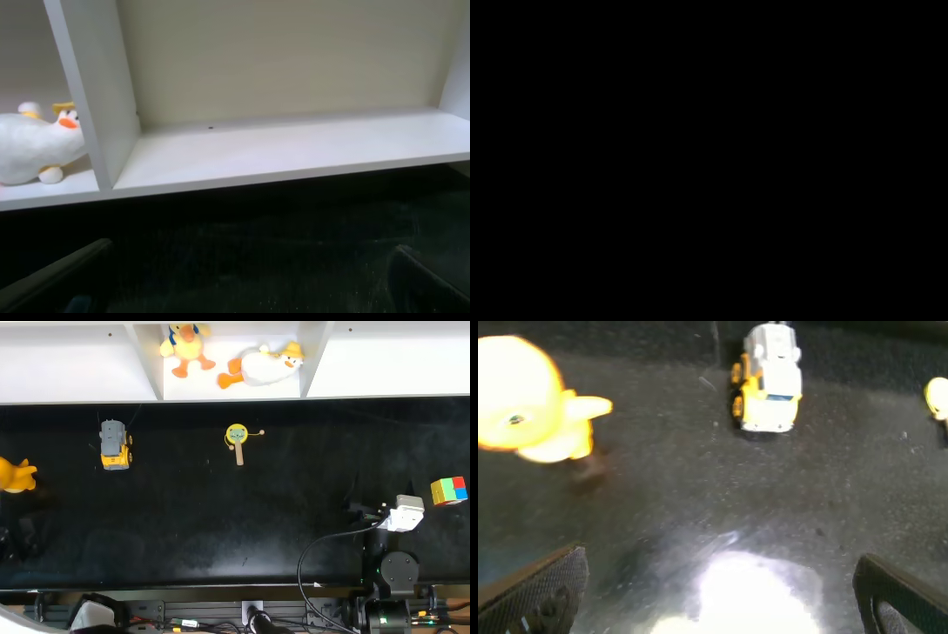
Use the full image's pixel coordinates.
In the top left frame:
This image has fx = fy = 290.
[request] Does the end effector need a leftward or rightward shift to align with the white plush goose at x=28, y=148?
[reply] left
[request] depth of the white plush goose at x=28, y=148
I need it in cm.
[reply] 28.5 cm
